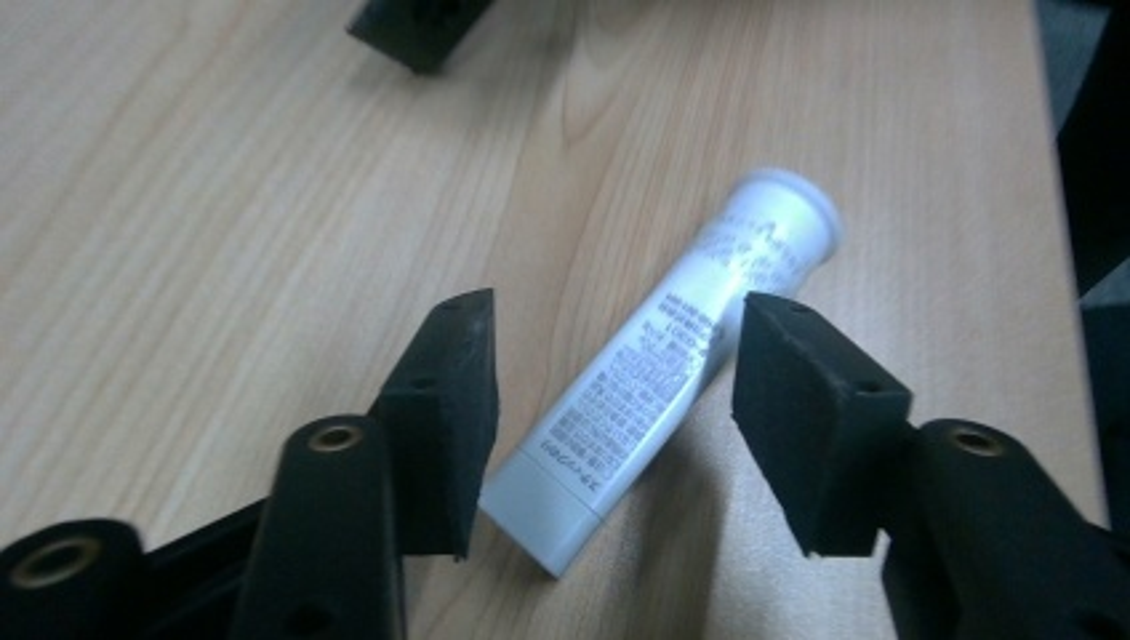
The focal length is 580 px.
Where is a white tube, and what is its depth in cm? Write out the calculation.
Position in the image: (667, 382)
Endpoints: (514, 537), (811, 184)
Size in pixels = √((811 − 514)² + (537 − 184)²) = 461 px
Physical size ≈ 9.6 cm
Depth = focal length × physical size ÷ size in pixels = 580 × 9.6 ÷ 461 = 12.1 cm
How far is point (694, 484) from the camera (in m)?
0.12
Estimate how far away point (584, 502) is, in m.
0.10
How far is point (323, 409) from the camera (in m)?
0.12
